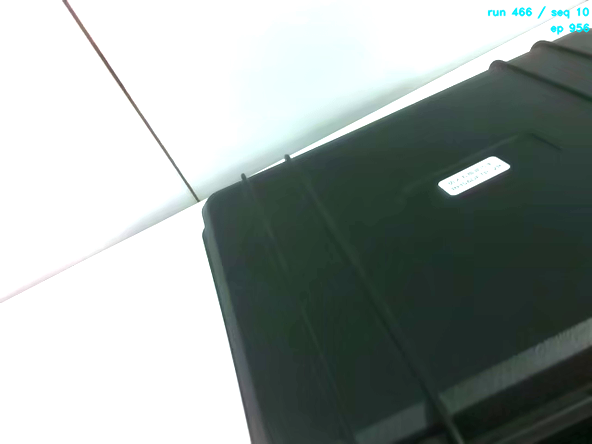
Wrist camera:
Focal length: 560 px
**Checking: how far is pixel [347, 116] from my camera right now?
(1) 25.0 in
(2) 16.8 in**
2

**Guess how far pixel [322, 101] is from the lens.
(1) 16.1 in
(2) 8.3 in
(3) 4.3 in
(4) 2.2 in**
1

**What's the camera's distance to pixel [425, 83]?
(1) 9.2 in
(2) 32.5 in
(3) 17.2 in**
3

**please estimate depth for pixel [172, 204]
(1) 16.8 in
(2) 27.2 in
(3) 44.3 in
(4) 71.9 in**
1

